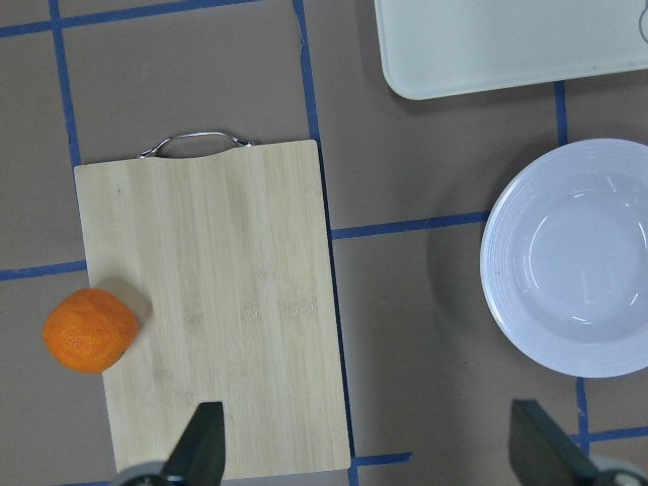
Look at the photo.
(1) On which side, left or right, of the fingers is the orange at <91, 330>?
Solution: left
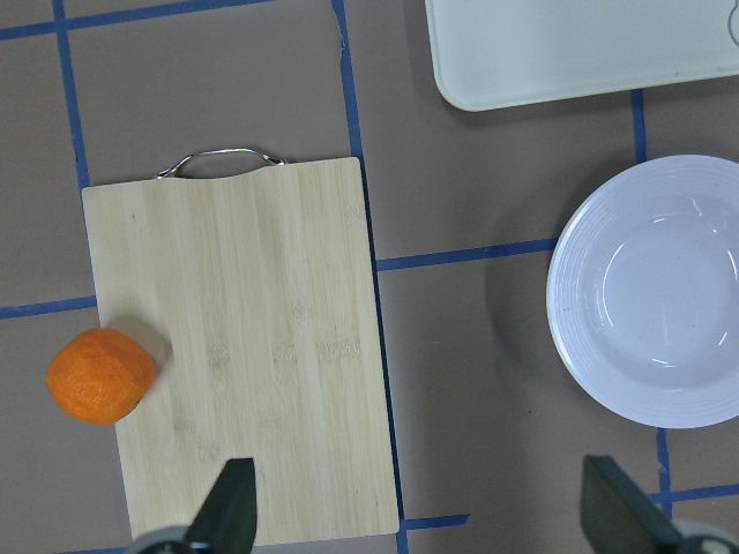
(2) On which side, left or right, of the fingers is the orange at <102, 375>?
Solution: left
